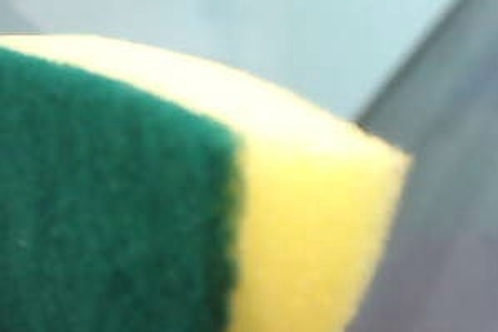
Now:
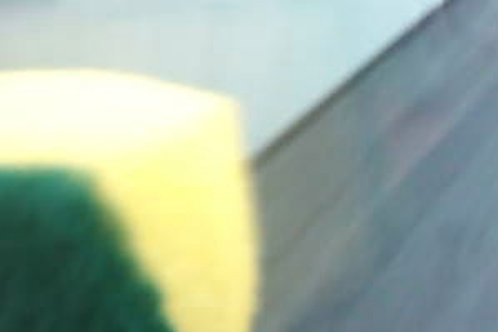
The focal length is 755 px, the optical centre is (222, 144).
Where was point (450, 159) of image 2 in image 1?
[474, 173]
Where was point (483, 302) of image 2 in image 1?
out of view
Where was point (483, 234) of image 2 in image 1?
out of view
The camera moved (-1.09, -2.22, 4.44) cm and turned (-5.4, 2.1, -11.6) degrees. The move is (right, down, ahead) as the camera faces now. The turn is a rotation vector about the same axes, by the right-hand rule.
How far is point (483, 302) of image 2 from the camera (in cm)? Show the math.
Match in image 1: out of view, so can't triangulate
Depth ~ 139.3 cm
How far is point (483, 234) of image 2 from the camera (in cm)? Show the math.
Match in image 1: out of view, so can't triangulate
Depth ~ 153.7 cm
